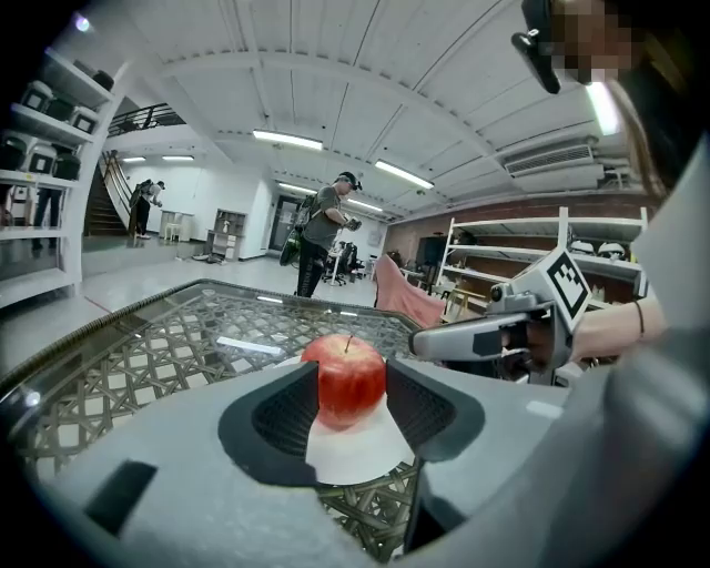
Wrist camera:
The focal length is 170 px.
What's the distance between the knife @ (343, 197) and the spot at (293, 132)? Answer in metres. The camera can't see the knife from here.
